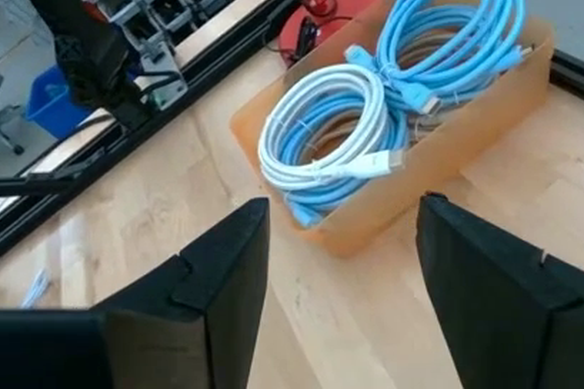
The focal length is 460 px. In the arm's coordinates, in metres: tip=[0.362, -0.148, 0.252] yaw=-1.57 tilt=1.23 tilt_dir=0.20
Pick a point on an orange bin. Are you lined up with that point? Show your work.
Orange bin: at (481, 109)
Going straight down, the gripper lands: below the image
Gap right in the image ≈ 0.047 m
Gap up in the image ≈ 0.214 m
Image right, in the arm's axes = (cos(yaw), sin(yaw)) = (cos(-1.57), sin(-1.57)) = (0.001, -1.000)
Image up, in the arm's axes = (-sin(yaw), cos(yaw)) = (1.000, 0.001)
Move = gap right · image right + gap up · image up = 0.047 · (0.001, -1.000) + 0.214 · (1.000, 0.001) = (0.214, -0.047) m
Goal = tip + move = (0.362, -0.148) + (0.214, -0.047) = (0.576, -0.195) m
Length of the move = √(0.214² + (-0.047)²) = 0.219 m
Lined up (within 0.02 m)? 0.219 ≥ 0.02, so no
